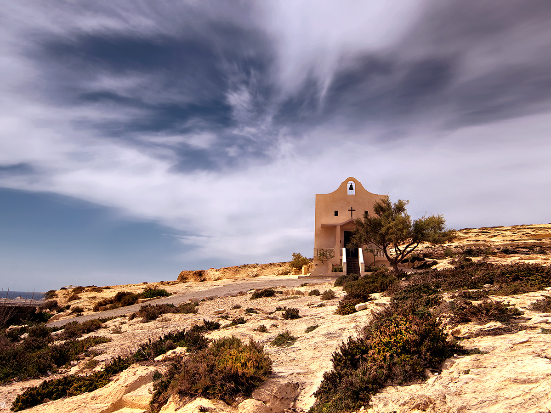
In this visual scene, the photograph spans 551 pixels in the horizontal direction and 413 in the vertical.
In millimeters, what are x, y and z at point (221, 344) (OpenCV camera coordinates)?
(-1190, 3100, 7556)

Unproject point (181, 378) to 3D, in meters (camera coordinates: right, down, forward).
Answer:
(-1.68, 3.09, 6.08)

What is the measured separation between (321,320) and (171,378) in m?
5.87

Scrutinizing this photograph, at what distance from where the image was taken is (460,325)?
7.37m

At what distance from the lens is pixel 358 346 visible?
6512mm

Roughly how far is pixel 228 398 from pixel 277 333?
4.68 metres

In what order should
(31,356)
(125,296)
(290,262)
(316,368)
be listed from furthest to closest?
1. (290,262)
2. (125,296)
3. (31,356)
4. (316,368)

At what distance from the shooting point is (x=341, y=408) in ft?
16.1

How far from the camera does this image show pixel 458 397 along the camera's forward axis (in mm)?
4508

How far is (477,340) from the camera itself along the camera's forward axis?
6.33 metres

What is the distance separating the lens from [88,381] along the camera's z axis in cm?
754

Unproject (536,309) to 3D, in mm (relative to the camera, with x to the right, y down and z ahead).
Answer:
(5917, 2340, 7358)

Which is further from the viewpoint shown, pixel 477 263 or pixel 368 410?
pixel 477 263

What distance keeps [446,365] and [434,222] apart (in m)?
17.7

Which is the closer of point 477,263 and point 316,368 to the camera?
point 316,368

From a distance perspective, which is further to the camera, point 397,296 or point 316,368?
point 397,296

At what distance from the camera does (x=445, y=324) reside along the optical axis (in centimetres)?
724

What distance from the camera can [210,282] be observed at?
120ft

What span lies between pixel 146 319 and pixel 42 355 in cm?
497

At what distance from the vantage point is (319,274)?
30.5 meters

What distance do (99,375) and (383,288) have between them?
1100 centimetres

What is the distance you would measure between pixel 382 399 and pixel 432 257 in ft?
83.9

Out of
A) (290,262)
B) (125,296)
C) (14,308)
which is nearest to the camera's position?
(14,308)
